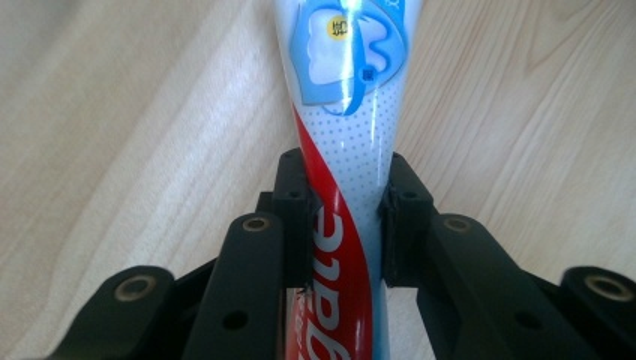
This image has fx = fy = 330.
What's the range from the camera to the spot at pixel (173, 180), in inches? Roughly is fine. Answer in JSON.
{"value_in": 5}
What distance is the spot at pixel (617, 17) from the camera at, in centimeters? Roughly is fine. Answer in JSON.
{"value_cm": 16}
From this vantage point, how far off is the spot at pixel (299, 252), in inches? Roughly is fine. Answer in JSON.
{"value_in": 3}
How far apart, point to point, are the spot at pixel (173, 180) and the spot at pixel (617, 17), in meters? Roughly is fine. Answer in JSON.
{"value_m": 0.22}
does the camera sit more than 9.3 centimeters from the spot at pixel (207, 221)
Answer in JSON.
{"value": true}
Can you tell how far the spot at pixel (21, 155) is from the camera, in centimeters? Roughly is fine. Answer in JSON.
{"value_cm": 12}
